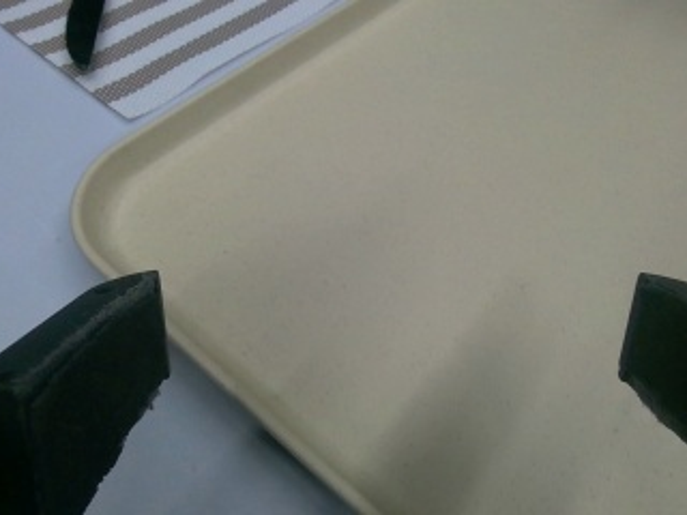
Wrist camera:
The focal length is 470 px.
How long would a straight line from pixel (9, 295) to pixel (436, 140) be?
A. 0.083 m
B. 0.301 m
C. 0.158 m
C
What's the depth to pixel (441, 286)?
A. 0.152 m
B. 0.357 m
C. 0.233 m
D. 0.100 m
A
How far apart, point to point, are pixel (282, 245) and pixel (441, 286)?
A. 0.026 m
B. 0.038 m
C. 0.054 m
C
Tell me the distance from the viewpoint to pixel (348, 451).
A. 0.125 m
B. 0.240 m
A
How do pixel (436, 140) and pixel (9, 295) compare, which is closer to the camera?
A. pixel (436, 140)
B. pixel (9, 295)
B
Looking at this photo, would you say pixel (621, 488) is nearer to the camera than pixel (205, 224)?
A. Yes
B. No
A
